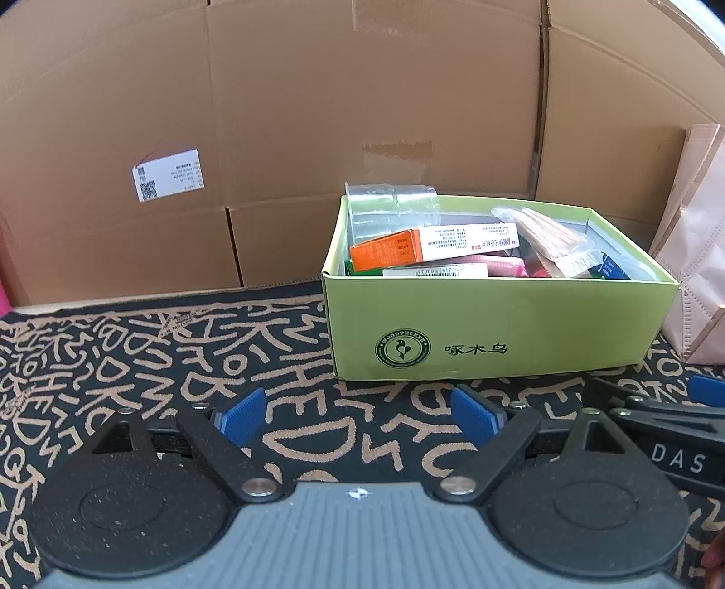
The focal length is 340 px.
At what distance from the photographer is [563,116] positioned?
275 mm

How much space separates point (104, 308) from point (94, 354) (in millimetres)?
93

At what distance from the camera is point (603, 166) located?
0.305 metres

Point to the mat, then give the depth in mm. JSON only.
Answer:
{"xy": [136, 353], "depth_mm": 256}

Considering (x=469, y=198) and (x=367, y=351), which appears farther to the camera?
(x=469, y=198)

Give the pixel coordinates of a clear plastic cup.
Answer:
[392, 208]

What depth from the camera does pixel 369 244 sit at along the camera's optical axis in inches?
8.39

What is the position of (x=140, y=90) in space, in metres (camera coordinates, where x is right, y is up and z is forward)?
(-0.211, 0.210, 0.227)

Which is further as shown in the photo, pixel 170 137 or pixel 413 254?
pixel 170 137

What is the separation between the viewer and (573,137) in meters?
0.288

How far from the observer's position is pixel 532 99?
0.896ft

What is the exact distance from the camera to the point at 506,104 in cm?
27.8

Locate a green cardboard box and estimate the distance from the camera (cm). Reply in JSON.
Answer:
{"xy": [498, 326], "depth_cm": 20.7}

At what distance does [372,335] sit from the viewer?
0.213 metres

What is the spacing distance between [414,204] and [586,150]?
0.230 metres

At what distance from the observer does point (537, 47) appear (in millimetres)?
236

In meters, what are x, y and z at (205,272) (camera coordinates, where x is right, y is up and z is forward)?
(-0.169, 0.037, 0.347)

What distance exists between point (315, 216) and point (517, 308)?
0.709 feet

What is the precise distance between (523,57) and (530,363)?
30.4cm

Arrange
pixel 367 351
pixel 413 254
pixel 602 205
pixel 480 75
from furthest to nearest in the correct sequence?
pixel 602 205 > pixel 480 75 > pixel 367 351 > pixel 413 254
